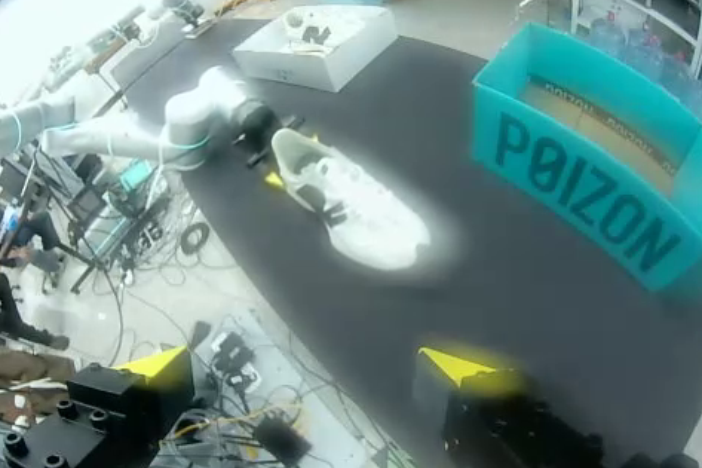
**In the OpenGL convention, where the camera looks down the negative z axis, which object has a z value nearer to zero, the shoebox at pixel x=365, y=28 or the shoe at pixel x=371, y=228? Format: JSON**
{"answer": "the shoe"}

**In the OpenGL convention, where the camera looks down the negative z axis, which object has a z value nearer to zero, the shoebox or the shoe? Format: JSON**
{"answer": "the shoe"}

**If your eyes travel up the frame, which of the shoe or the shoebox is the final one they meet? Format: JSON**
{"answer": "the shoebox"}

